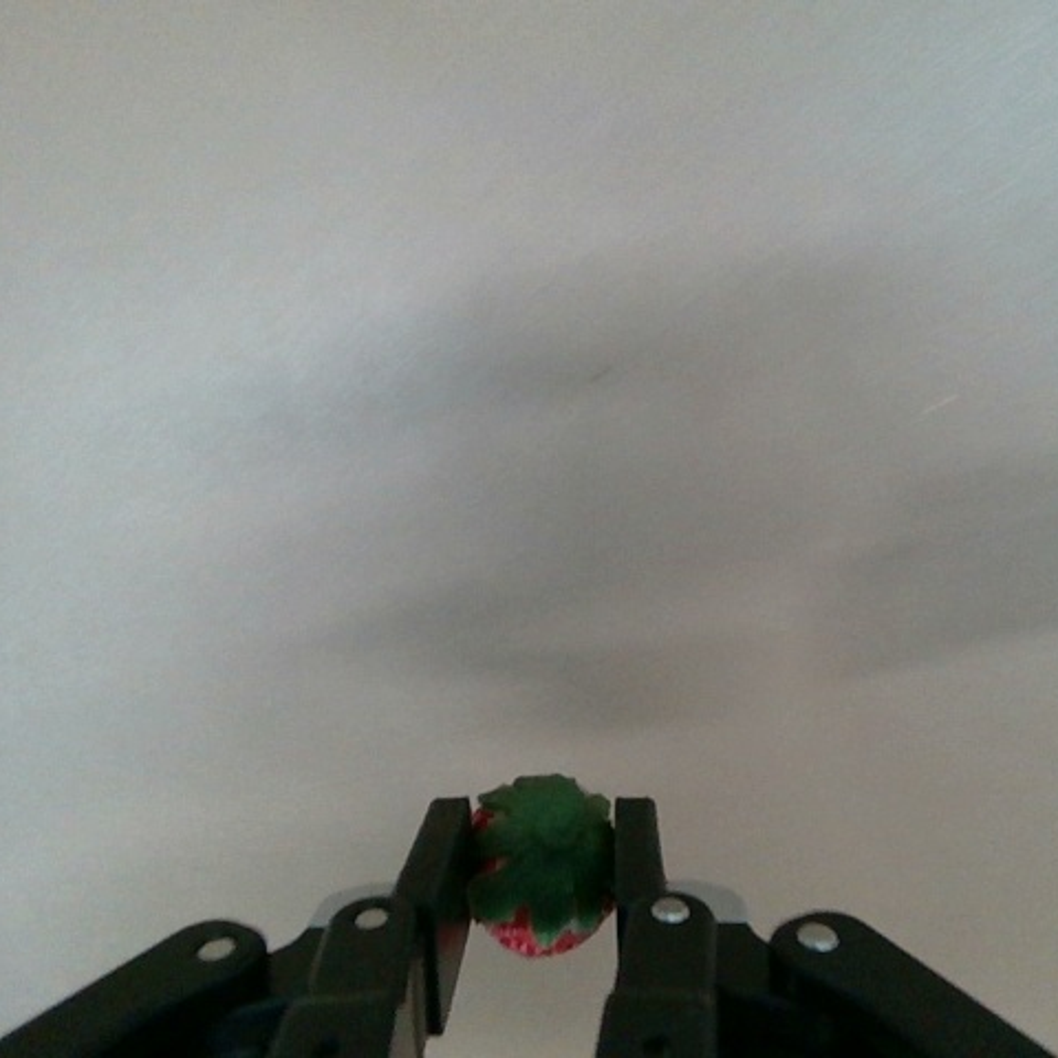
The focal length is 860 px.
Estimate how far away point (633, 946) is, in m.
0.109
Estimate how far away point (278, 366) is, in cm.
25.9
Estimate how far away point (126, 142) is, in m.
0.246
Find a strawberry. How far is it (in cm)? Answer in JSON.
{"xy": [541, 887], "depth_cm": 14.4}
